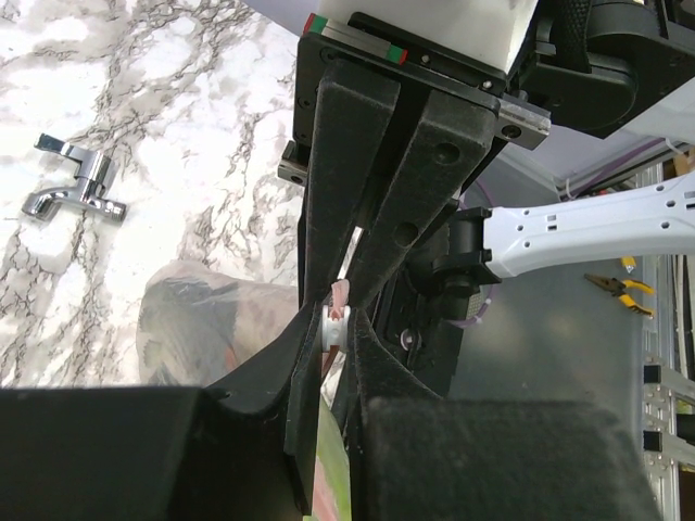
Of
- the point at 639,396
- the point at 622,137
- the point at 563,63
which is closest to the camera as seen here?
the point at 563,63

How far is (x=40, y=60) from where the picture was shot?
446 millimetres

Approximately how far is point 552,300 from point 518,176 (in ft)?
0.70

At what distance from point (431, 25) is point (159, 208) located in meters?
0.41

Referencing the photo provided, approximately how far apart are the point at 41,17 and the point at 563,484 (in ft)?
2.04

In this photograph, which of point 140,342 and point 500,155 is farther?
point 500,155

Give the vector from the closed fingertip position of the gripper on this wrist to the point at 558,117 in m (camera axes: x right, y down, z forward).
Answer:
(0.103, -0.087, 0.047)

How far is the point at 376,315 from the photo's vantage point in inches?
21.11

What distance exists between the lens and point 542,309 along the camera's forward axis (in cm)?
66.0

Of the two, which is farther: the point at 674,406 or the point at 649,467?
the point at 674,406

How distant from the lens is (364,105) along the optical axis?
11.4 centimetres

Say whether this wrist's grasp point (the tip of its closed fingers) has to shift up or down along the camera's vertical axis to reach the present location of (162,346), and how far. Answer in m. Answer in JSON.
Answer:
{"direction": "down", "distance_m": 0.061}

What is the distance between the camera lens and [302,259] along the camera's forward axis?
19.9 centimetres

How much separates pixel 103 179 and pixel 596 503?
0.49m

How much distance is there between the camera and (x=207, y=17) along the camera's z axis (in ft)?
1.79

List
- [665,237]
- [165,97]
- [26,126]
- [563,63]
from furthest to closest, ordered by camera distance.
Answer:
1. [165,97]
2. [26,126]
3. [665,237]
4. [563,63]

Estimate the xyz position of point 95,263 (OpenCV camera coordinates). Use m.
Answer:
(-0.253, -0.002, 0.417)

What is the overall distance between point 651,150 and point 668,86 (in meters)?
0.54

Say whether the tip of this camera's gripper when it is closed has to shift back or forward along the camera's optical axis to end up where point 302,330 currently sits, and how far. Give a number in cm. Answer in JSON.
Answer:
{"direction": "back", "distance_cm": 3.4}

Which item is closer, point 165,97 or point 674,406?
point 165,97

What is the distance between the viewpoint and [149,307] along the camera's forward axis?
0.42 m

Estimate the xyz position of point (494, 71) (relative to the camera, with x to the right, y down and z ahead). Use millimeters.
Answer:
(41, -56, 121)

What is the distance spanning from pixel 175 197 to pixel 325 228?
375 millimetres

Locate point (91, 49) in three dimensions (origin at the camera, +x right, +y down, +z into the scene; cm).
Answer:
(-29.0, -24.2, 47.1)

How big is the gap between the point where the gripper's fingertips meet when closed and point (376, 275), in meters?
0.02

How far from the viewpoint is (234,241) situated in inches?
19.04

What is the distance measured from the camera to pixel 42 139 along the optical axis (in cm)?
40.1
